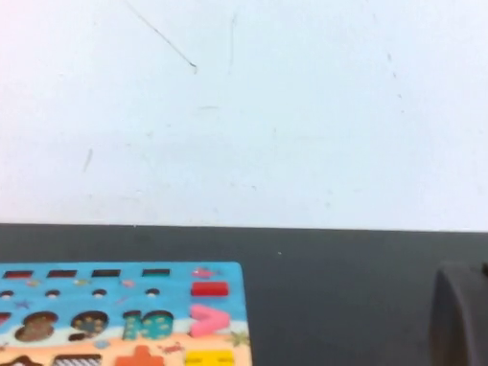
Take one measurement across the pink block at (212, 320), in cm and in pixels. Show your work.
True size ≈ 2.4 cm
Endpoints: (197, 320), (229, 320)
Size in the image = 229 − 197 = 32 px
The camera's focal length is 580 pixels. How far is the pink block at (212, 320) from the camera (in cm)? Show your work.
Distance = focal length × true size ÷ size in the image = 580 × 2.4 ÷ 32 = 43.5 cm
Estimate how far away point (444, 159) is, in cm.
58.7
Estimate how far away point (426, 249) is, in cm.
56.4
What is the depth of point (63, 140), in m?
0.584
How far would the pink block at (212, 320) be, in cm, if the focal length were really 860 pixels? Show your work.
Distance = focal length × true size ÷ size in the image = 860 × 2.4 ÷ 32 = 64.5 cm
